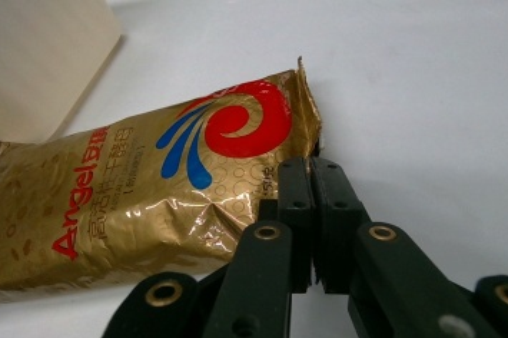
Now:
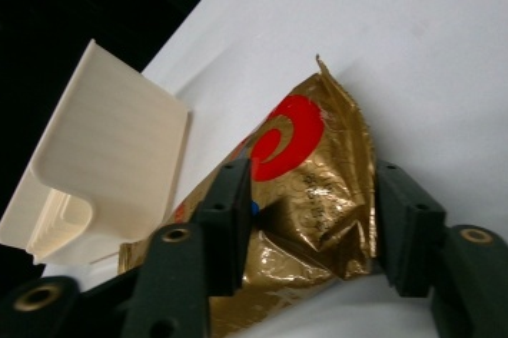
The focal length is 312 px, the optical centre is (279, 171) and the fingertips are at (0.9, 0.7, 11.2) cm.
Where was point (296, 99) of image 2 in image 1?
[271, 88]
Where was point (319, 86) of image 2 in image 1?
[292, 84]
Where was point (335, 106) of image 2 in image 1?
[302, 113]
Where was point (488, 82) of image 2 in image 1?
[406, 139]
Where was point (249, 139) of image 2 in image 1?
[208, 102]
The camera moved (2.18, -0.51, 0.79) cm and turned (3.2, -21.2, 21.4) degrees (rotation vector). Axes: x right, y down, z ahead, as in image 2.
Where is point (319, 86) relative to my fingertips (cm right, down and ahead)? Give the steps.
In image 1: (292, 84)
Lens distortion: small
Corrected for the turn = (292, 84) rotated by (-3.2, 21.2, -21.4) degrees = (378, 76)
Shift in x = 378 - 319 = 59 px
Pixels from centre = 378 - 279 = 99 px
Depth = (focal length * move right - pixels from centre * move ahead) / shift = (312 * 2.18 - 99 * 0.79) / 59 = (680.16 - 78.21) / 59 = 601.95 / 59 = 10.2 cm
Right of the camera = (x - centre x) * depth / focal length = (319 - 279) * 10.2 / 312 = 1.3 cm
Down from the camera = (y - centre y) * depth / focal length = (86 - 171) * 10.2 / 312 = -2.8 cm
Offset = (right, down, depth) - fingertips = (1.3, -2.8, 10.2) - (0.9, 0.7, 11.2) = (0.4, -3.5, -1.0) cm
Is that point where the fingertips would close? no
